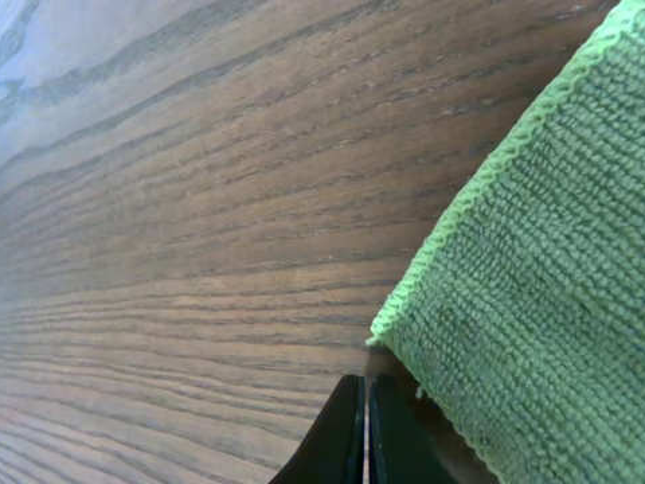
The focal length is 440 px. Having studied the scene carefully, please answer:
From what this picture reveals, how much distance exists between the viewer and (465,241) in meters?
0.080

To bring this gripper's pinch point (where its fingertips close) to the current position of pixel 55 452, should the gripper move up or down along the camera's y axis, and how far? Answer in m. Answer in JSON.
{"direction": "down", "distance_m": 0.072}

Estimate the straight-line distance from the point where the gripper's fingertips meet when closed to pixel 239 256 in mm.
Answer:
54

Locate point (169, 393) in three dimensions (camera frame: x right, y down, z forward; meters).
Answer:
(-0.052, 0.052, 0.156)

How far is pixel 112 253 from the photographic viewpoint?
6.94 inches

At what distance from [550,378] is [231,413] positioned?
9.5 centimetres

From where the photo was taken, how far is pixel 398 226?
3.61 inches

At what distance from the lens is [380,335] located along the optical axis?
95mm

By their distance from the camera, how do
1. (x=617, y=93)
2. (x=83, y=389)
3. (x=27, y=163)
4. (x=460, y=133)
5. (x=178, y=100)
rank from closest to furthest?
1. (x=617, y=93)
2. (x=460, y=133)
3. (x=178, y=100)
4. (x=83, y=389)
5. (x=27, y=163)

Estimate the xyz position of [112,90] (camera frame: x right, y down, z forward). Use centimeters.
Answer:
(-7.7, -5.6, 16.8)

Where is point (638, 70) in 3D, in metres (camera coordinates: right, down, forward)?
(0.046, -0.025, 0.059)

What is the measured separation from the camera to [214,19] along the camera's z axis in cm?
12.7

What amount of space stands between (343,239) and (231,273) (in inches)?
1.66

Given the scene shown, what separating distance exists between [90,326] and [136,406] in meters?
0.044

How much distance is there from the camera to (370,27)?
93mm

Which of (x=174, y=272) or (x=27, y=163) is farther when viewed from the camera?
(x=27, y=163)

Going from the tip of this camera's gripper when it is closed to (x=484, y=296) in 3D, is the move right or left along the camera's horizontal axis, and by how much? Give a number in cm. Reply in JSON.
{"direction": "right", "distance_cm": 2.1}

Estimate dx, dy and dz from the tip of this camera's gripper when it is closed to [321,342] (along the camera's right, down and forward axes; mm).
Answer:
(-9, -9, 13)

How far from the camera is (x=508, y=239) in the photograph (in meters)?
0.074

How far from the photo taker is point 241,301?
0.416ft

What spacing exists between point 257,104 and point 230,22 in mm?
26

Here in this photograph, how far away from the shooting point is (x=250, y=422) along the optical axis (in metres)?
0.128

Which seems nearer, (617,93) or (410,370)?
(617,93)

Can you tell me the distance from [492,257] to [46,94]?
0.214 m

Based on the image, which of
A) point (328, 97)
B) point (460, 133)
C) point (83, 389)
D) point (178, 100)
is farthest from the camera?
point (83, 389)

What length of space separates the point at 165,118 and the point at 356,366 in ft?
0.330

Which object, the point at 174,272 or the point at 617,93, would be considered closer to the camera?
the point at 617,93
